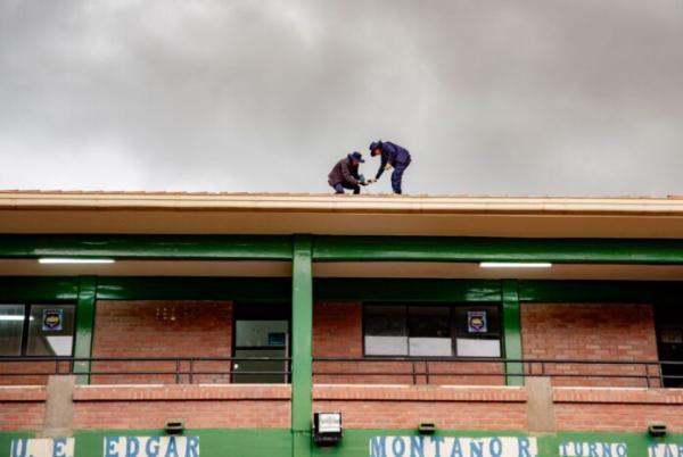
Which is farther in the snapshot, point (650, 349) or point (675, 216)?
point (650, 349)

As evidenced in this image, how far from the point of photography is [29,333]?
15.3 meters

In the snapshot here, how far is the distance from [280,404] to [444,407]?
2366mm

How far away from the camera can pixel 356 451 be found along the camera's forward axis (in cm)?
1206

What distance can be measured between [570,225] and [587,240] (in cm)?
86

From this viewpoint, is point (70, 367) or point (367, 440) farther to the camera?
point (70, 367)

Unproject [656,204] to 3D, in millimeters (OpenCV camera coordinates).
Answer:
(4439, -345, 12023)

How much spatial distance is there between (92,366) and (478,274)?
6.89 meters

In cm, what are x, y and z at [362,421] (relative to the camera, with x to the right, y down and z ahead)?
(30, 276, 1220)

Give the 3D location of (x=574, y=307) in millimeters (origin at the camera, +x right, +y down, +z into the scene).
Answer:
(4252, 1445, 15570)

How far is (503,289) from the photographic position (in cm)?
1523

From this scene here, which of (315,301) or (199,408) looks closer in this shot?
(199,408)

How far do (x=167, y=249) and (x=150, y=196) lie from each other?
5.00 ft

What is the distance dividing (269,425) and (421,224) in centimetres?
368

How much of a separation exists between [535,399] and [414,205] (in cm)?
340

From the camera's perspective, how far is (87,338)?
48.0 ft

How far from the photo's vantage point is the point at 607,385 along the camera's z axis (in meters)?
15.4

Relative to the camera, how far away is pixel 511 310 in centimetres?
1509

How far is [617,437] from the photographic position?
40.6ft

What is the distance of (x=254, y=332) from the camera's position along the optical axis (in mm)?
15562

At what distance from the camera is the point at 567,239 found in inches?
531
